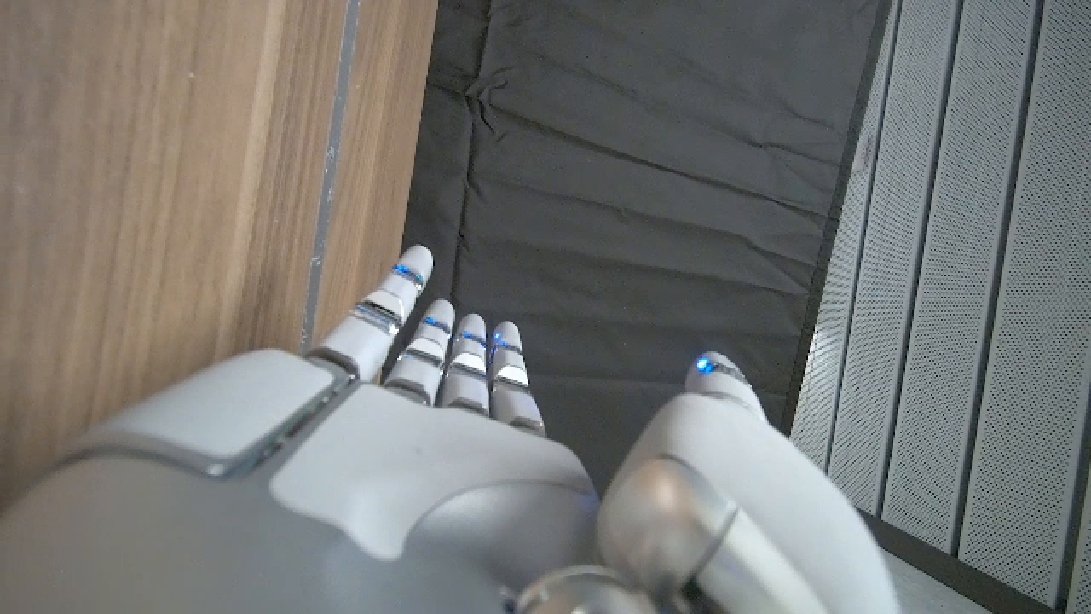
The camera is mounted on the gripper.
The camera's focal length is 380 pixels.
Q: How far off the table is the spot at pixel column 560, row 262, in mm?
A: Around 239 mm.
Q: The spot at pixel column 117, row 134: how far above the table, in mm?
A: Around 0 mm.
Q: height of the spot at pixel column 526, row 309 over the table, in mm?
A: Around 192 mm.
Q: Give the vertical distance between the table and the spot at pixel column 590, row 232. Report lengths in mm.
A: Around 285 mm.
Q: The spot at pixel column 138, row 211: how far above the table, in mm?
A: Around 0 mm.
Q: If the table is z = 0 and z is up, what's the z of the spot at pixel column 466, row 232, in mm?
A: Around 75 mm.
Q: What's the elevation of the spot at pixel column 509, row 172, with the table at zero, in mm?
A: Around 128 mm.
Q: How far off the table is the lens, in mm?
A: Around 98 mm.
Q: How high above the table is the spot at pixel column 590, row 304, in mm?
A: Around 309 mm.
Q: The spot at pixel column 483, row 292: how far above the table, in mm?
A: Around 116 mm.
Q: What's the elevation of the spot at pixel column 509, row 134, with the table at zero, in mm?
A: Around 118 mm.
